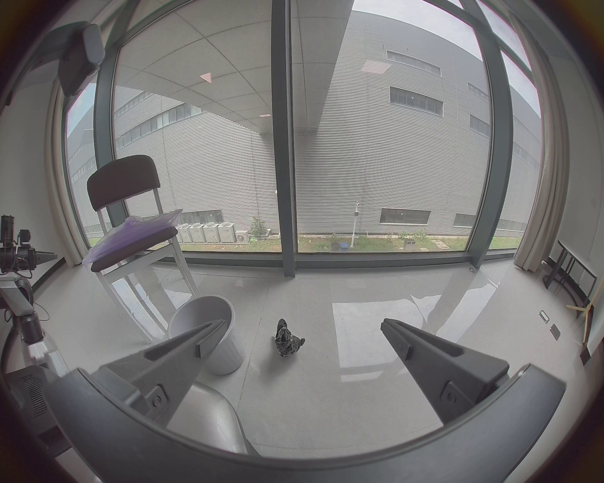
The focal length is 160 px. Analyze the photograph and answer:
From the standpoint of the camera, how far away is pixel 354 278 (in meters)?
0.912

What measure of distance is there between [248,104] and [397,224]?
1096 mm

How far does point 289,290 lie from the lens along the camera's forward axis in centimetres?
85.6

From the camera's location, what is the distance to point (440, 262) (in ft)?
3.086

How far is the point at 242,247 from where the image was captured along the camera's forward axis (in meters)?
1.077

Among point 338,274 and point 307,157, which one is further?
point 338,274

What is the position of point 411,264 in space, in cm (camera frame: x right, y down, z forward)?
(74.3, 15.5, 96.0)

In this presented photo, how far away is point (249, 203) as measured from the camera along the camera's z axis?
937 mm

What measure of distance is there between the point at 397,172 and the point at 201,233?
1307 millimetres

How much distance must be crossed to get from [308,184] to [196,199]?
0.730 meters

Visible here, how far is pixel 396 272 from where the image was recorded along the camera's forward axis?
0.928 meters

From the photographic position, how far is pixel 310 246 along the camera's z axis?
1034mm

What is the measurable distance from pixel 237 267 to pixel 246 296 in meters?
0.288

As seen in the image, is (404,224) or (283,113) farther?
(404,224)

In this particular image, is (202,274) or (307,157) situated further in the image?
(202,274)

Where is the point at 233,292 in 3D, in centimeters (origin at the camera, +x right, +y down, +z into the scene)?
(-37.0, 28.0, 84.2)

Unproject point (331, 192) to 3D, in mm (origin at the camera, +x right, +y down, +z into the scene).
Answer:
(168, -270, 876)

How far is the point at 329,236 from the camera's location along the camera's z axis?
996mm

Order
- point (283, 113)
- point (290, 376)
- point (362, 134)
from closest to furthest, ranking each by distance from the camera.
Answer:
point (290, 376) → point (283, 113) → point (362, 134)

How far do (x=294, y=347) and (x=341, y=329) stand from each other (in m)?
0.243

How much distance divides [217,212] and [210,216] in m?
0.065

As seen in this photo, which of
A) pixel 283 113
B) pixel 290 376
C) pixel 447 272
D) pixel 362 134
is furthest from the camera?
pixel 447 272

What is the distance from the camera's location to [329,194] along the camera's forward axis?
0.881m
